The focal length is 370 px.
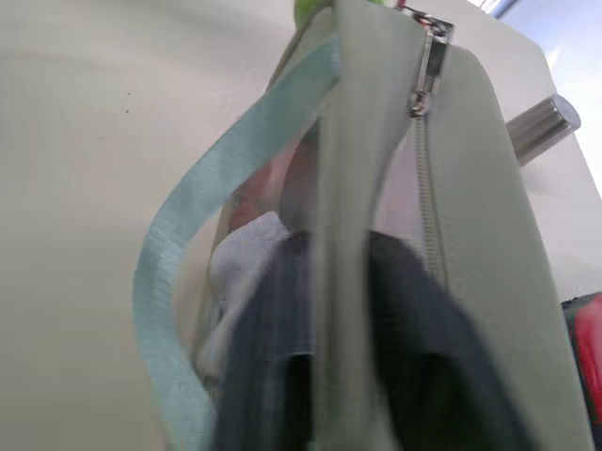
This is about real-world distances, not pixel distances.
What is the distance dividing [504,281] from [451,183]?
0.101ft

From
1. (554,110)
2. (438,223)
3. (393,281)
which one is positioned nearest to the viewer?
(393,281)

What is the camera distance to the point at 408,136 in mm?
114

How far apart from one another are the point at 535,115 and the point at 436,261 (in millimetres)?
399

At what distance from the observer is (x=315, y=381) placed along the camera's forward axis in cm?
6.2

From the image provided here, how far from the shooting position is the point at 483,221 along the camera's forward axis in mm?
105

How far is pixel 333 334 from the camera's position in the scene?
68 mm

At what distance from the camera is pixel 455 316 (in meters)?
0.06

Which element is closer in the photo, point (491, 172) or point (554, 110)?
point (491, 172)

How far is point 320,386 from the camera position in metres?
0.06

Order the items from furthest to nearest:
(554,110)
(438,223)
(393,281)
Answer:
(554,110) > (438,223) > (393,281)

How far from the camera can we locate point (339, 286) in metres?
0.07

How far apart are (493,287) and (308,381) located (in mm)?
62

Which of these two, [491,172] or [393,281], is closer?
[393,281]

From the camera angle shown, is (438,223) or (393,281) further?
(438,223)

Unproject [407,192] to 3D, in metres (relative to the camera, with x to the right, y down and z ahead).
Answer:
(0.032, -0.010, 0.107)

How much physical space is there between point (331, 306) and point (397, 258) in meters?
0.02

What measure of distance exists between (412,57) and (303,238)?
0.253 ft

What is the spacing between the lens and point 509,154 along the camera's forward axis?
0.375 ft

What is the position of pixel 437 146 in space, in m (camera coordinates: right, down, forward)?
(0.043, -0.024, 0.113)

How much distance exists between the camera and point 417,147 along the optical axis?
113 mm

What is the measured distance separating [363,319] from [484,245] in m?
0.05

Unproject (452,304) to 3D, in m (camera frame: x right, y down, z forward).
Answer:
(0.028, 0.014, 0.066)
